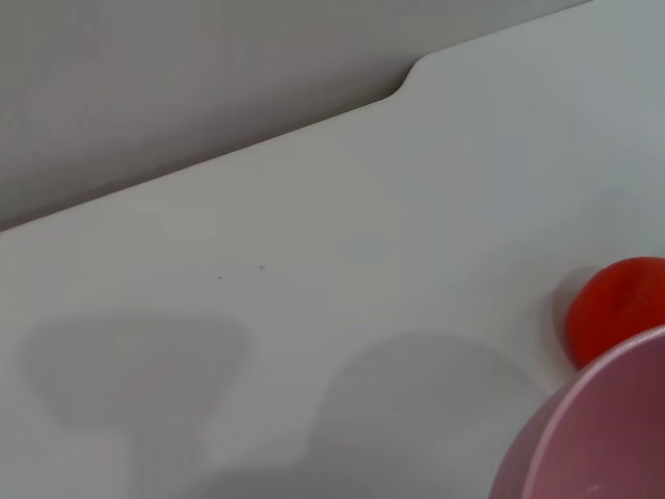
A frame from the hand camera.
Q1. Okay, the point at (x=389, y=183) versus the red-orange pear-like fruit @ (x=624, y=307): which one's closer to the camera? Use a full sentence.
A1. Measured from the camera, the closer of the point at (x=389, y=183) and the red-orange pear-like fruit @ (x=624, y=307) is the red-orange pear-like fruit @ (x=624, y=307).

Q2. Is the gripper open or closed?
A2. Can't tell; gripper not visible

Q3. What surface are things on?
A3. A plain white surface

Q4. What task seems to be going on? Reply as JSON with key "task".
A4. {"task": "unclear; possibly handling a red object and a pink container"}

